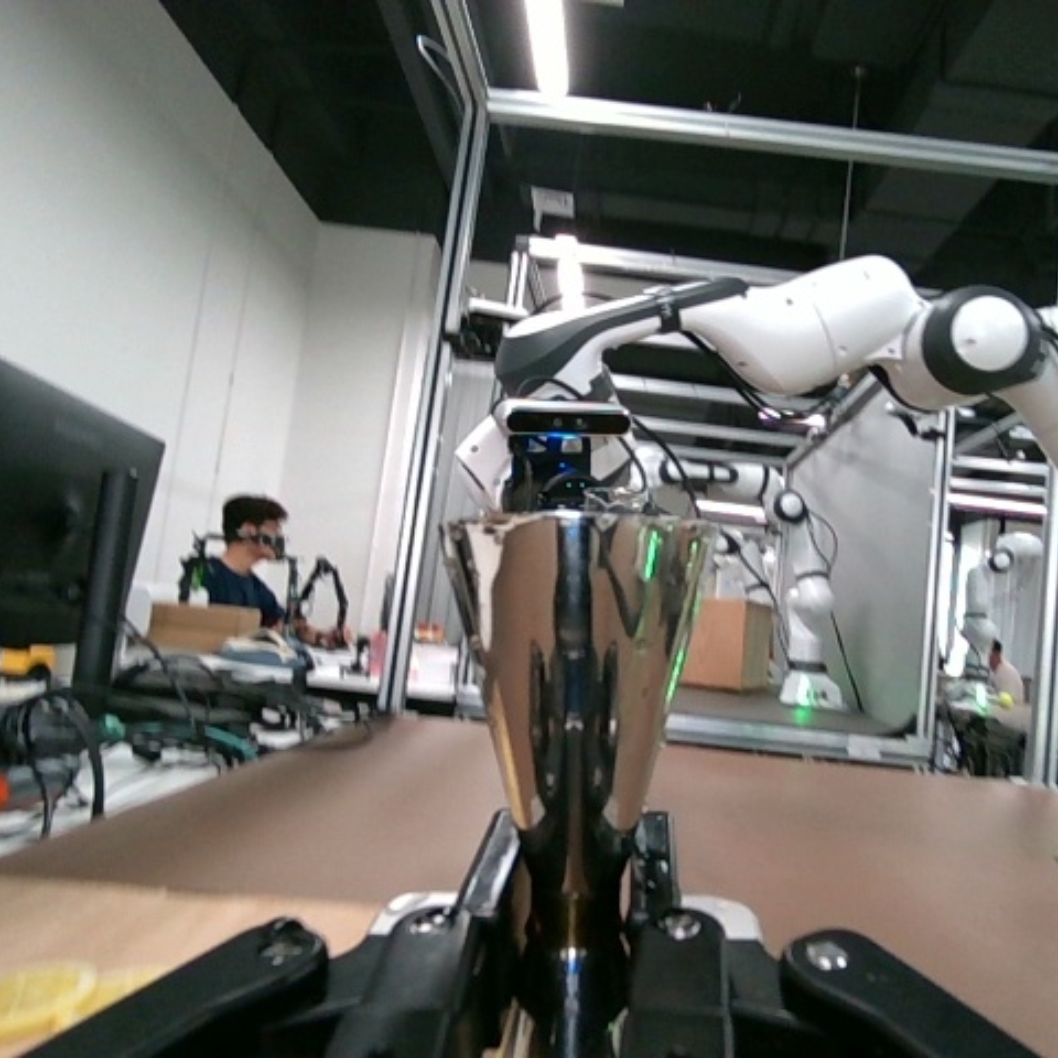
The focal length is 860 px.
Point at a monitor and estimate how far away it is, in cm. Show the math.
Position in the image: (20, 457)
Edge pixels: (2, 643), (43, 382)
Span in the image = √((43 − 2)² + (643 − 382)²) = 264 px
Actual span ≈ 31.0 cm
Depth = focal length × actual span ÷ span in the image = 860 × 31.0 ÷ 264 = 101.0 cm
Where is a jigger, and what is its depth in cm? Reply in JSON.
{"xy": [578, 600], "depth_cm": 10.8}
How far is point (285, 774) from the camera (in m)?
0.971
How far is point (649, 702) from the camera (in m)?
0.116
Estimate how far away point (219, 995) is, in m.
0.100
